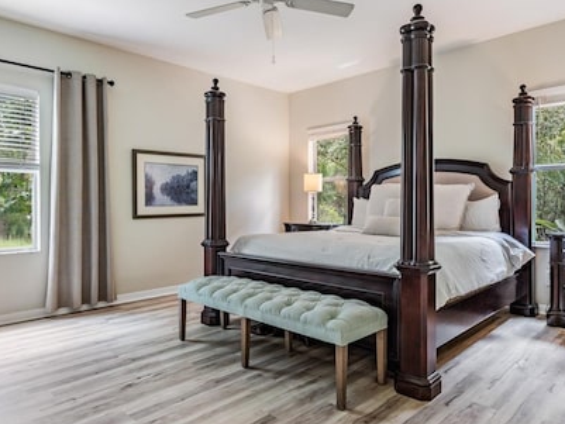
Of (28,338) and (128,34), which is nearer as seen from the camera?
(28,338)

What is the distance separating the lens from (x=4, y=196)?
4148mm

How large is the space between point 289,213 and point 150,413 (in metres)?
4.66

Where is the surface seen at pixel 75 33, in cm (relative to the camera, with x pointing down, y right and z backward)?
(-178, -207, -439)

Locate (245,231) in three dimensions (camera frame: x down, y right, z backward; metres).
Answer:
(0.28, -0.52, -6.16)

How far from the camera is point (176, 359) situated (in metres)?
3.04

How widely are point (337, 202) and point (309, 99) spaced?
5.26 feet

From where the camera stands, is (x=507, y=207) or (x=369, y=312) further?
(x=507, y=207)

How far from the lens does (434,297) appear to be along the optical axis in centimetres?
251

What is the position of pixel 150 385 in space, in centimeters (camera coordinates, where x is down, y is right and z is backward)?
(106, -81, -263)

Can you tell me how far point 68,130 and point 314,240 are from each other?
2.79m

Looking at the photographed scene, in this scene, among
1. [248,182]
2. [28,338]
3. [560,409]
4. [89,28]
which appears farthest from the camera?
[248,182]

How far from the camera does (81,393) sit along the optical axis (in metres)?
2.53

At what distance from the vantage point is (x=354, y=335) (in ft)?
7.64

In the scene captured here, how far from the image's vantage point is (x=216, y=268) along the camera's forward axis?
12.8 ft

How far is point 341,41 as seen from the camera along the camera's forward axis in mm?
4585

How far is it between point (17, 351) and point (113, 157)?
7.42 feet

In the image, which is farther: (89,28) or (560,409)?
(89,28)

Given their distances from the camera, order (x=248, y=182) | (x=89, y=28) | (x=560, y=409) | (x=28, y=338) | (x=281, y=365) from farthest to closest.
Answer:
(x=248, y=182) → (x=89, y=28) → (x=28, y=338) → (x=281, y=365) → (x=560, y=409)

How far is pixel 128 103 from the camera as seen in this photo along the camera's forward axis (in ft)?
16.2

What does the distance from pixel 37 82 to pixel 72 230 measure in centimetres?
147

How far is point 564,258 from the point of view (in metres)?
3.67

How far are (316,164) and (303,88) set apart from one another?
3.74 ft
